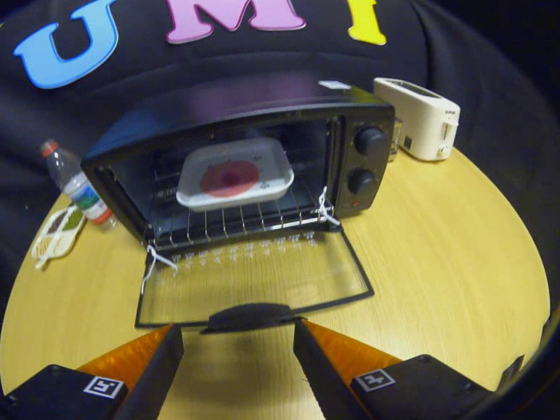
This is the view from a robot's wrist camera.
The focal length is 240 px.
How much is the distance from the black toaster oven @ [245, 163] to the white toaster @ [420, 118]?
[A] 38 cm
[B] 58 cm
[A]
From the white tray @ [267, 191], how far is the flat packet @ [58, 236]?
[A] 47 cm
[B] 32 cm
[A]
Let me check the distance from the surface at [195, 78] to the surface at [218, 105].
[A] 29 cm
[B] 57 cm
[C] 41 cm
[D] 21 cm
[C]
